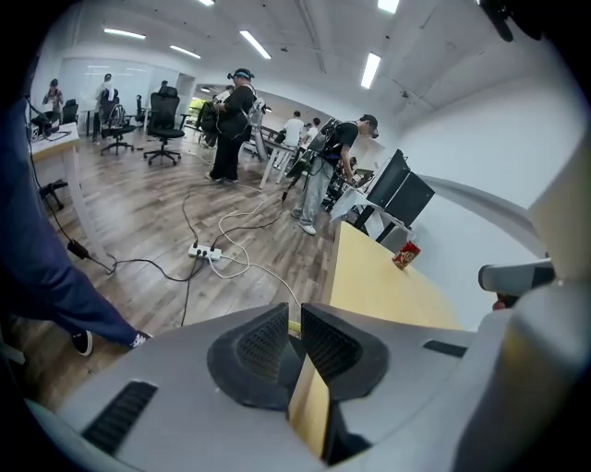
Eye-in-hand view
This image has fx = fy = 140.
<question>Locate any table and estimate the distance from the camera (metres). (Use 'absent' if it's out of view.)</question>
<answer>(x=388, y=286), 0.27 m</answer>
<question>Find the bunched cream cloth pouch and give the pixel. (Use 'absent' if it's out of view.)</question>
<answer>absent</answer>
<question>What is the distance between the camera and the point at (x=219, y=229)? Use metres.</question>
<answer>1.15 m.</answer>
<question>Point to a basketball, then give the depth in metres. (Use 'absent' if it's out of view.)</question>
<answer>absent</answer>
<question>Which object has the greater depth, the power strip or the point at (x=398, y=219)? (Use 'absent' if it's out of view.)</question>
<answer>The point at (x=398, y=219).</answer>
